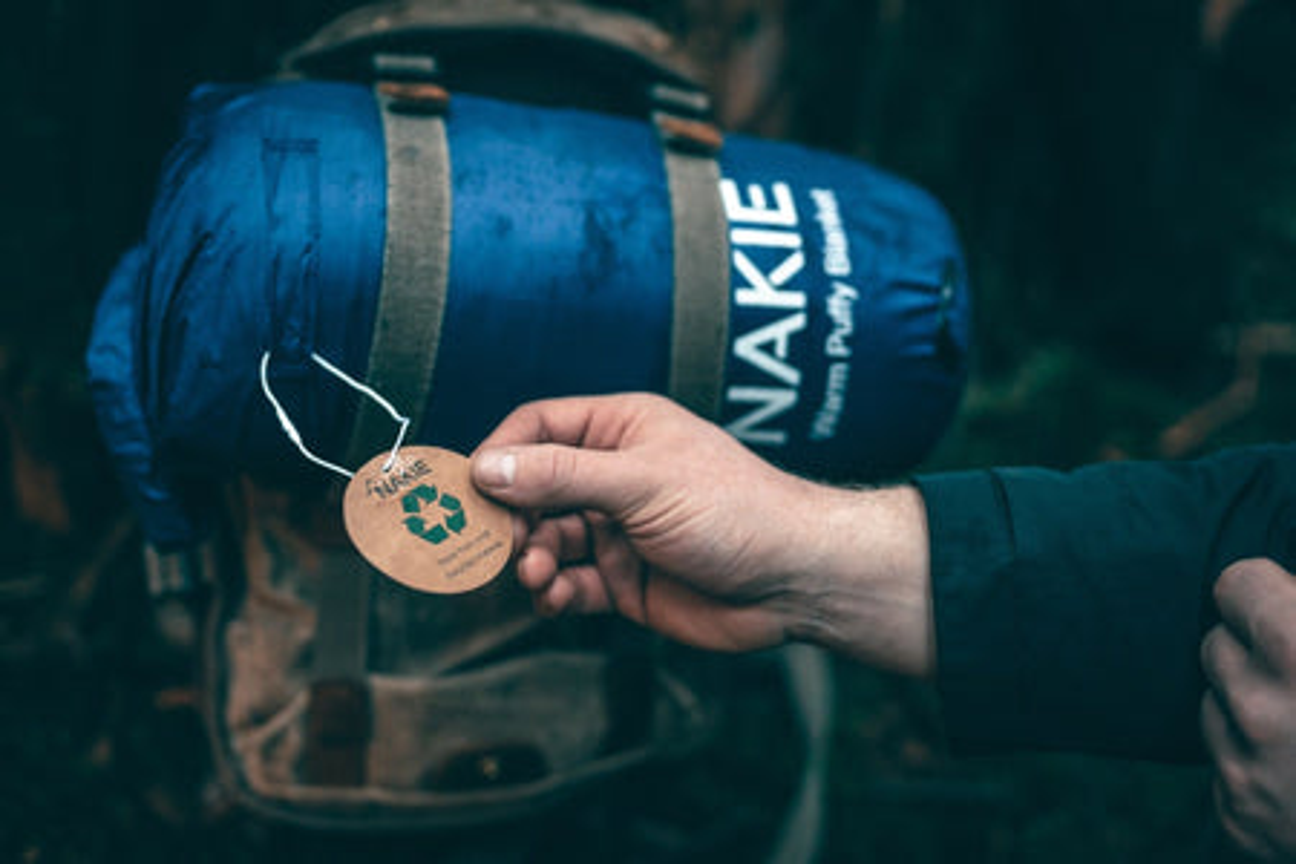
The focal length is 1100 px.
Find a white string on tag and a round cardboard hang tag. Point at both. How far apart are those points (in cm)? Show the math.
White string on tag: pixel (347, 381), depth ≈ 42.5 cm
Round cardboard hang tag: pixel (427, 522), depth ≈ 38.8 cm
Gap across the image ≈ 6.4 cm
Depth gap = 42.5 − 38.8 = 3.7 cm
Total distance = √(gap across the image² + depth gap²) = √(6.4² + 3.7²) = 7.4 cm
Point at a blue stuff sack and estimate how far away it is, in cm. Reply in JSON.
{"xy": [514, 289], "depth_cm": 43.9}
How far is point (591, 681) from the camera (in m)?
0.539
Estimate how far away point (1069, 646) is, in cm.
42.4
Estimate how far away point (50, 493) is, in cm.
60.5
